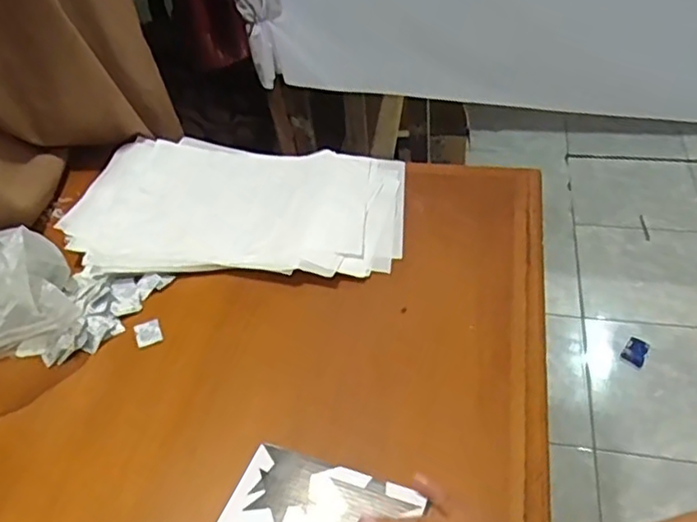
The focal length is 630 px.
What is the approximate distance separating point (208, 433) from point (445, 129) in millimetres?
1585

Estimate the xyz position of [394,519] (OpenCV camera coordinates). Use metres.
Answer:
(0.032, 0.180, 0.435)

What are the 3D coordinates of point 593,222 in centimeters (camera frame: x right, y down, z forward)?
(74.8, -11.7, 190.6)

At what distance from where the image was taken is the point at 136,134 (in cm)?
97.0

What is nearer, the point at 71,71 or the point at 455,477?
the point at 455,477

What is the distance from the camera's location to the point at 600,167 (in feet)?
6.565

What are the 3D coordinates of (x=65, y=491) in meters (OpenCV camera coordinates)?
(-0.271, 0.220, 0.597)

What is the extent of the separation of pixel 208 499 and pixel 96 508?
0.338 ft

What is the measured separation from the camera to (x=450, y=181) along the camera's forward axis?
35.04 inches

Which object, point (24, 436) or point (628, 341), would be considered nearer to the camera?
point (24, 436)

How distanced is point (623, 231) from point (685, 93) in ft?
2.665

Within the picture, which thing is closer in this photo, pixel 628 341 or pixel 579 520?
pixel 579 520

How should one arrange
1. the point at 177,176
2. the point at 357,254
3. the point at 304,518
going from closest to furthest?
the point at 304,518, the point at 357,254, the point at 177,176

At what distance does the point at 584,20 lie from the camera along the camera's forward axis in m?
1.046

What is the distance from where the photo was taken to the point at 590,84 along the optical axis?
3.809 ft

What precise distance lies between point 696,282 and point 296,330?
140.2cm

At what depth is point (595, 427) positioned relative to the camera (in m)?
1.389

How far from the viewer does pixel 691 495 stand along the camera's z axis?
4.190ft

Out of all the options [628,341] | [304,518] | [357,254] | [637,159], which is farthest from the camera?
[637,159]

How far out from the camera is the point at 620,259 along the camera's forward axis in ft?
5.770

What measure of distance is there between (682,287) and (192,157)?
4.494ft

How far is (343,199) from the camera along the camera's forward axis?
34.18 inches

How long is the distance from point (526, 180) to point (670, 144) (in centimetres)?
141.9
